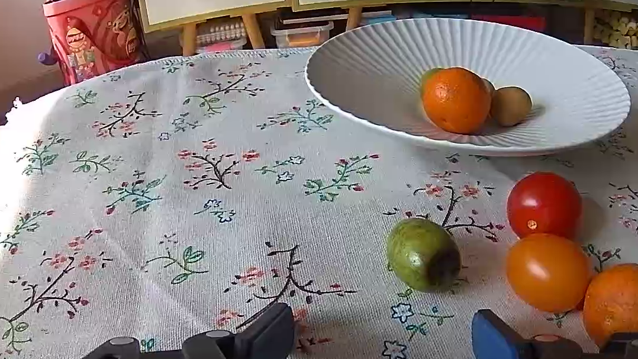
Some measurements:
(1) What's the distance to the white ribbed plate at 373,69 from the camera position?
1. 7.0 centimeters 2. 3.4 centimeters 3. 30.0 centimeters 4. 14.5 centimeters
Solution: 3
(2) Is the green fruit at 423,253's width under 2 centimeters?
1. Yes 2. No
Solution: 2
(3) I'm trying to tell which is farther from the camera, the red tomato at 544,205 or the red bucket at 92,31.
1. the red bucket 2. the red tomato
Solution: 1
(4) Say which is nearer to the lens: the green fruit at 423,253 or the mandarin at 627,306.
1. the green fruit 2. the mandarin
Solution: 2
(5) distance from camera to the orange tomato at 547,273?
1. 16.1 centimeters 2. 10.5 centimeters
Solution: 1
